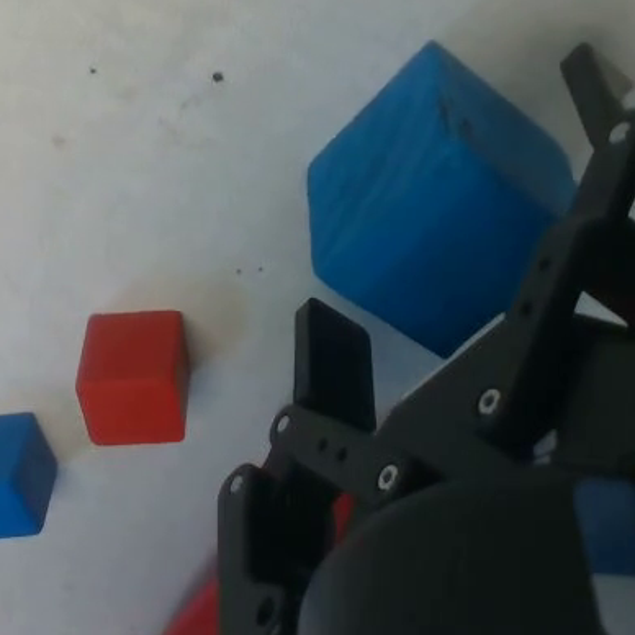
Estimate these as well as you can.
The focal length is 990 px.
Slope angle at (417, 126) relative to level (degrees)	88
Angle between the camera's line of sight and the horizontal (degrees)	48
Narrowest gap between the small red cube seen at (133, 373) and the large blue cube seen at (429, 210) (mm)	66
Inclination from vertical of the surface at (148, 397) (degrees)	89
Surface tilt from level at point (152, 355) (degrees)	90
